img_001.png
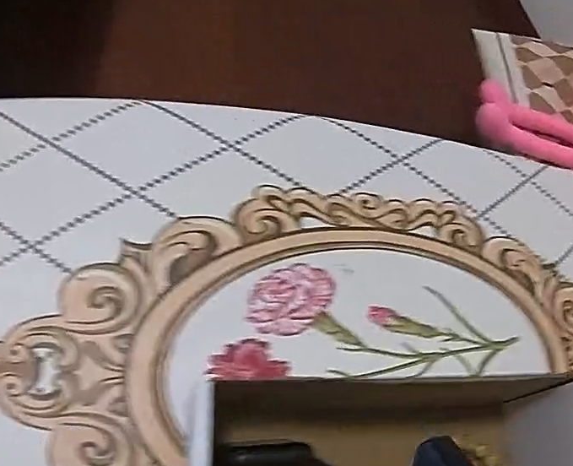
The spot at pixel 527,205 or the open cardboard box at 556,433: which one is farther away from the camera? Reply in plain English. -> In this photo, of the spot at pixel 527,205 and the open cardboard box at 556,433, the more distant one is the spot at pixel 527,205.
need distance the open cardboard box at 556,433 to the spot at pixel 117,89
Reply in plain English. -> The distance separating the open cardboard box at 556,433 and the spot at pixel 117,89 is roughly 852 millimetres.
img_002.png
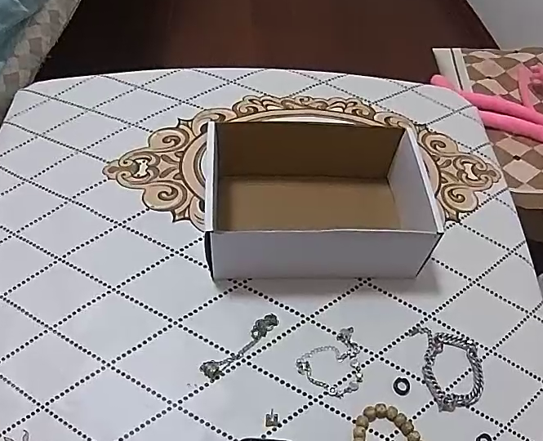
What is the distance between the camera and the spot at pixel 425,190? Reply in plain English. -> The camera is separated from the spot at pixel 425,190 by 401 millimetres.
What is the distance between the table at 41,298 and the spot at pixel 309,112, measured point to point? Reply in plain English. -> A string stretched from the table at 41,298 to the spot at pixel 309,112 would measure 338 millimetres.
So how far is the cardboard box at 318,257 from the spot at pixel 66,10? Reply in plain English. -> Measured point to point, the cardboard box at 318,257 and the spot at pixel 66,10 are 666 millimetres apart.
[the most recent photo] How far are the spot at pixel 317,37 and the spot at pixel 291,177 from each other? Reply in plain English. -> The actual distance between the spot at pixel 317,37 and the spot at pixel 291,177 is close to 1103 millimetres.
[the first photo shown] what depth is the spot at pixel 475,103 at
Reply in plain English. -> The depth of the spot at pixel 475,103 is 1059 millimetres.
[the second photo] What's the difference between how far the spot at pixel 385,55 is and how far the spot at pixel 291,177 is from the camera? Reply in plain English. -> The front-to-back separation from the spot at pixel 291,177 back to the spot at pixel 385,55 is 935 millimetres.
